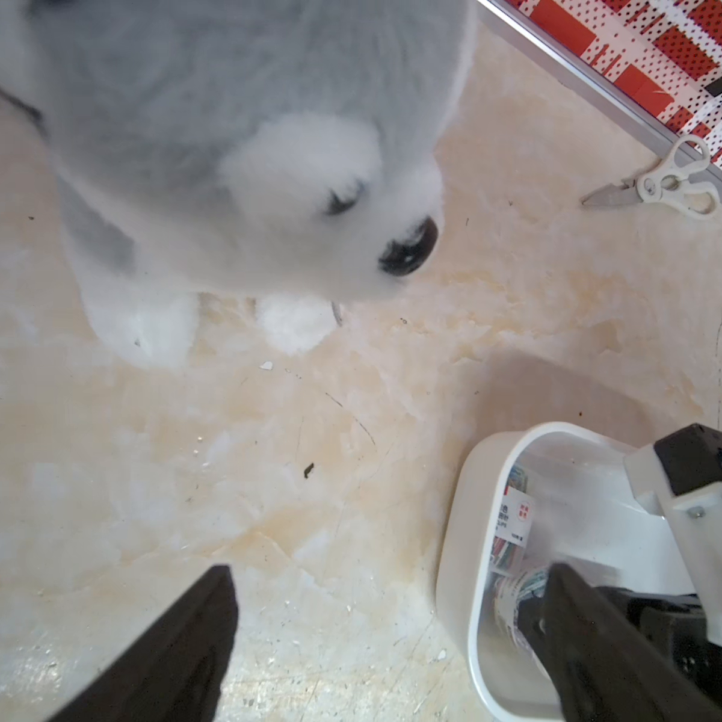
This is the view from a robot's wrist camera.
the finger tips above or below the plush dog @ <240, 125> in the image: below
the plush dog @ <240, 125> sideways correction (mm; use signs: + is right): -25
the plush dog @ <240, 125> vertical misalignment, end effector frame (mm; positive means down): -90
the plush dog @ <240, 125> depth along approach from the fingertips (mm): 15
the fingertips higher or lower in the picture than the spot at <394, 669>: higher
